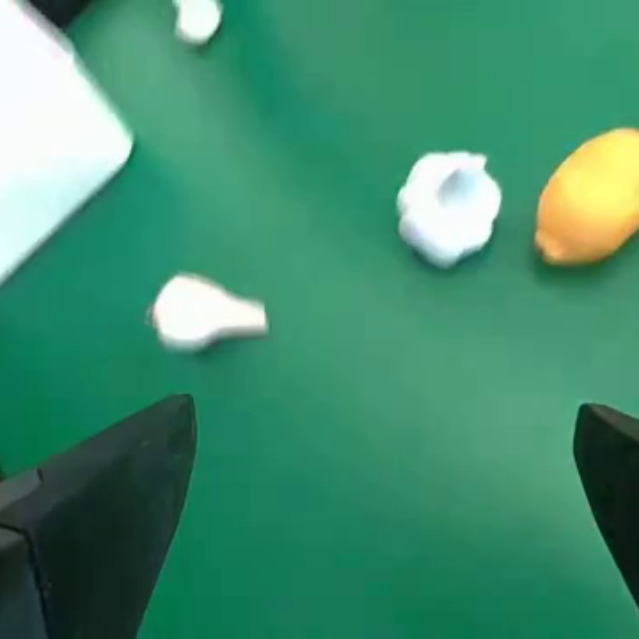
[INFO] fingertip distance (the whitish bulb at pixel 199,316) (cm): 24
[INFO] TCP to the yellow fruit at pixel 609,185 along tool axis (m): 0.19
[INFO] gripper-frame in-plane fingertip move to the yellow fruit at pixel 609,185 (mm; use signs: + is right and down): (121, -20)
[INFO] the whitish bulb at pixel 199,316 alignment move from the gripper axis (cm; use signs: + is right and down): (-9, 6)
